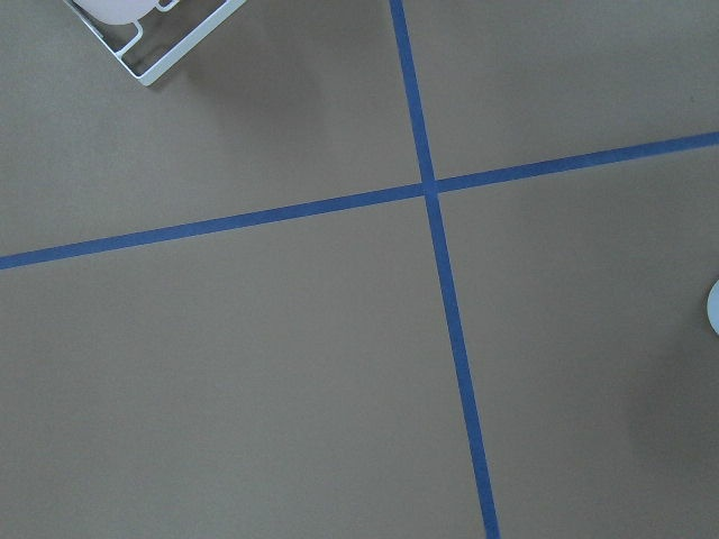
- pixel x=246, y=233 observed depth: 15.8 inches.
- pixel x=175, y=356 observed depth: 15.7 inches.
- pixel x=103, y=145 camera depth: 16.2 inches.
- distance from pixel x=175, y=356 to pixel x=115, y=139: 7.0 inches.
